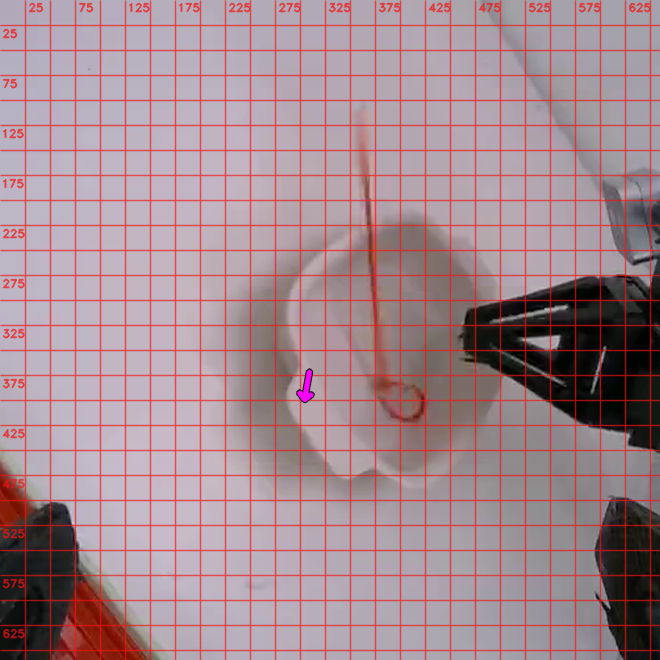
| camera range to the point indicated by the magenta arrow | 10.5 inches |
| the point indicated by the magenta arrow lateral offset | left by 0.6 inches |
